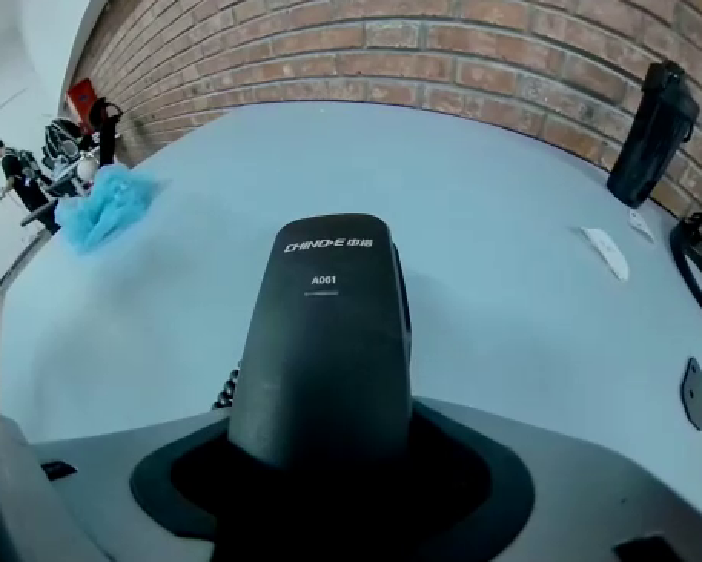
<question>Tell me if the point at [503, 320] is farther away than the black desk telephone at [326, 307].
A) No
B) Yes</question>
<answer>B)</answer>
<question>Check whether the point at [340, 241] lies at a greater depth than the point at [395, 231].
A) No
B) Yes</question>
<answer>A)</answer>
<question>distance the black desk telephone at [326, 307] and the point at [340, 241]
A) 0.033 meters
B) 0.015 meters</question>
<answer>A)</answer>
<question>how far is it the point at [395, 231] to the point at [503, 320]
A) 0.224 meters
B) 0.022 meters
C) 0.048 meters
D) 0.104 meters</question>
<answer>D)</answer>
<question>The point at [139, 409] or the point at [140, 301], which one's closer?
A) the point at [139, 409]
B) the point at [140, 301]</question>
<answer>A)</answer>
<question>At what distance from the camera does the point at [354, 195] appear?
A) 0.624 meters
B) 0.222 meters
C) 0.372 meters</question>
<answer>B)</answer>
<question>depth from camera for the point at [480, 303]
A) 0.073 meters
B) 0.584 meters
C) 0.292 meters
D) 0.146 meters</question>
<answer>D)</answer>
<question>Give an estimate of the distance between the point at [354, 195] and the point at [480, 303].
A) 0.149 meters
B) 0.333 meters
C) 0.498 meters
D) 0.223 meters</question>
<answer>A)</answer>
